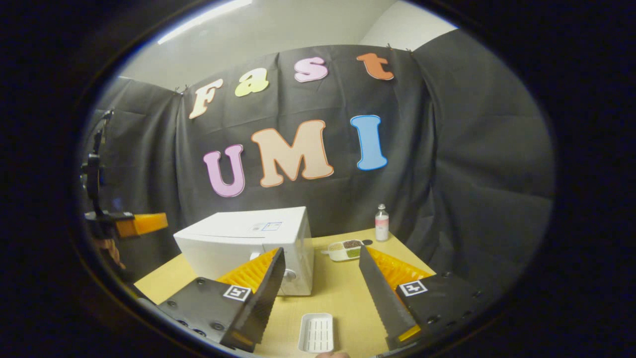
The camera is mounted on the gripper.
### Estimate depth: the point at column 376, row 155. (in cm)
Around 79.9 centimeters.

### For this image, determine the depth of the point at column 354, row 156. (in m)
0.810 meters.

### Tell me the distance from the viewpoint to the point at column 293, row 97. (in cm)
Roughly 82.3 centimeters from the viewpoint.

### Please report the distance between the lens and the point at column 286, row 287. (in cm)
Somewhere near 33.8 centimeters.

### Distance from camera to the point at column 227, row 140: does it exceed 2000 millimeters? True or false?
false

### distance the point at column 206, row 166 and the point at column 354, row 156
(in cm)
Just about 86.9 centimeters.

